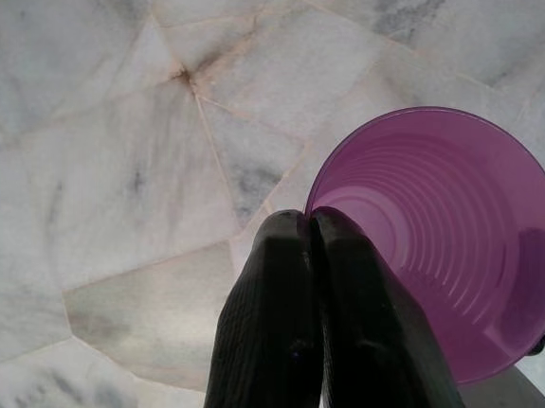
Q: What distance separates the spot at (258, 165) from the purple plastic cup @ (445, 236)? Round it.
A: 55cm
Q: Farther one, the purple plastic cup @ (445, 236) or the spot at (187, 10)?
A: the spot at (187, 10)
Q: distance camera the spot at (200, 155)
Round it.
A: 71cm
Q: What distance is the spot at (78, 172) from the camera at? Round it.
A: 75cm
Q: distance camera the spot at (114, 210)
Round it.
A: 73cm
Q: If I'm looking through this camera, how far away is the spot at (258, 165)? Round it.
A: 69cm
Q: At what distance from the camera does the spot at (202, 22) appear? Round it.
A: 71cm
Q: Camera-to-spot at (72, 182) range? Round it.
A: 75cm
